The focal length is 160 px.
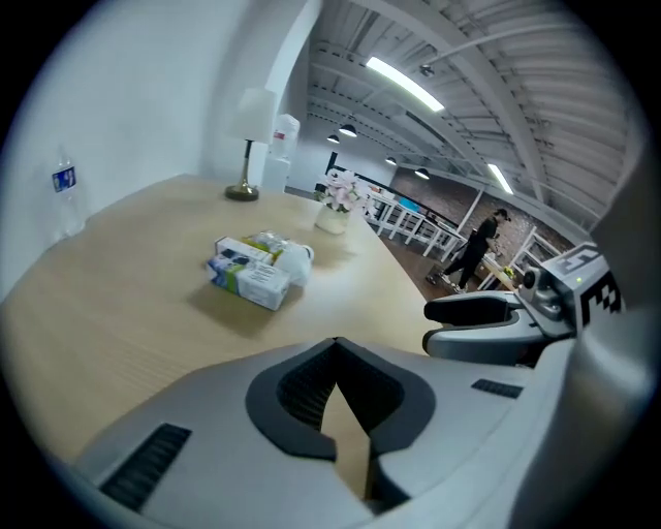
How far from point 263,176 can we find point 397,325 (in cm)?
179.0

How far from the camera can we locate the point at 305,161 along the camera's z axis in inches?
204.30

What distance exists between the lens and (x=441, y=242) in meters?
4.292

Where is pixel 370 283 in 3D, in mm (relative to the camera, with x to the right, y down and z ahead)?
(90, 55, 362)

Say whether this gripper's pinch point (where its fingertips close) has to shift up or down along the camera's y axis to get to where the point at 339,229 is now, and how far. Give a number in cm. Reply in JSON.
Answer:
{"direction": "up", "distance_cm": 15.6}

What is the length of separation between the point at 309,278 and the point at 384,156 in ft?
23.155

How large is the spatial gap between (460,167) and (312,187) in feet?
16.746

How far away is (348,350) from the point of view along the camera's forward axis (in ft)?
0.281

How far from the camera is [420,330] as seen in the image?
0.939 feet

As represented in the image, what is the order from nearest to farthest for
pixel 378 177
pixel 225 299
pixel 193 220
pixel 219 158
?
pixel 225 299, pixel 193 220, pixel 219 158, pixel 378 177

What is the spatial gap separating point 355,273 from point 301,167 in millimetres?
6108

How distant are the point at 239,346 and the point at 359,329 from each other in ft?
0.596

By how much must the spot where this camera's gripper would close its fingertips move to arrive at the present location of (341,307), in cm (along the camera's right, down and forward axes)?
(0.7, 3.1, 16.1)

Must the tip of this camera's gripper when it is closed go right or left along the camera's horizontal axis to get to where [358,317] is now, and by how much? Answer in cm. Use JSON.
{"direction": "right", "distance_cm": 3.9}

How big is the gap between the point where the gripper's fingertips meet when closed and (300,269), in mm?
159

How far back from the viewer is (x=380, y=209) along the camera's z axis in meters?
3.615

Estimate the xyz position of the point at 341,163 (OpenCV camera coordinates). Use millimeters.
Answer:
(338, -3802, 5510)

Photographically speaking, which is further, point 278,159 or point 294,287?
point 278,159

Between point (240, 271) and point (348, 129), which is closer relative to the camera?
point (240, 271)

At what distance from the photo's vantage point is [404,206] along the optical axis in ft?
9.700

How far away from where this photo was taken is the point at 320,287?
11.57 inches

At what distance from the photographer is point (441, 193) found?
4.770 m

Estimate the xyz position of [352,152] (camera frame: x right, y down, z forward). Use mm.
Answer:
(781, -4236, 5330)

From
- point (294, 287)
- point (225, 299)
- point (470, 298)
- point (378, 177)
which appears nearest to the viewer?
point (470, 298)

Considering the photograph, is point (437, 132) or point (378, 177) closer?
point (437, 132)

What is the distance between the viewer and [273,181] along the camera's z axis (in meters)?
1.525

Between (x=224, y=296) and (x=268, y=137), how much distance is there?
1.660 feet
